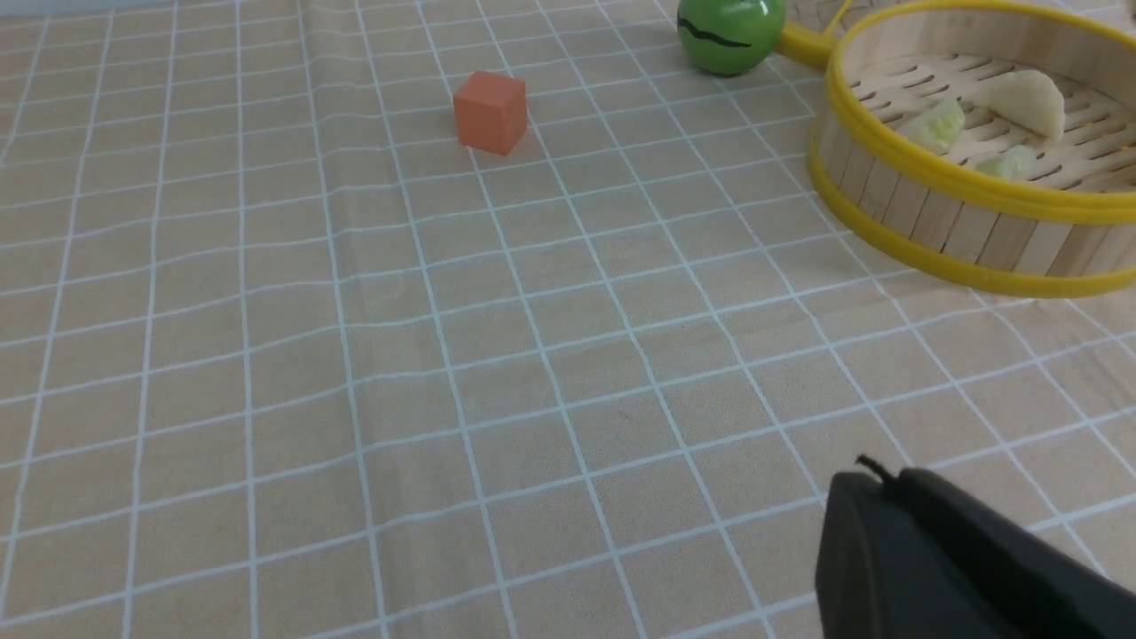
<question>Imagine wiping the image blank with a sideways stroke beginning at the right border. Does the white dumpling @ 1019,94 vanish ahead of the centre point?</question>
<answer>yes</answer>
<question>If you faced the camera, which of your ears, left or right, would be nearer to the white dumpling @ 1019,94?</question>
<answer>left</answer>
